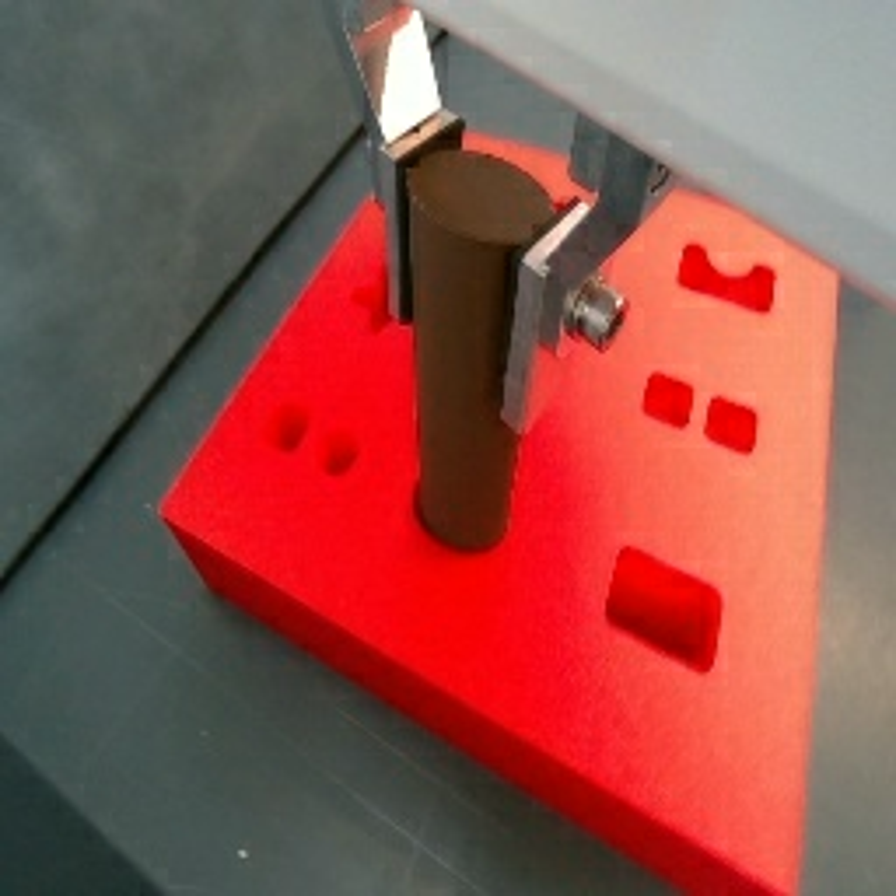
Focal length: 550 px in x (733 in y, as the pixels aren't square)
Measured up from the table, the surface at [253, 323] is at 0 mm.
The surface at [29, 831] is 24 mm above the table.
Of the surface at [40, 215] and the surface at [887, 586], the surface at [887, 586] is lower.
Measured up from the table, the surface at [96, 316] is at 35 mm.
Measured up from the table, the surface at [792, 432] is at 49 mm.
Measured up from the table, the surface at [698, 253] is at 46 mm.
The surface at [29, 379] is 38 mm above the table.
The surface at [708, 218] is 49 mm above the table.
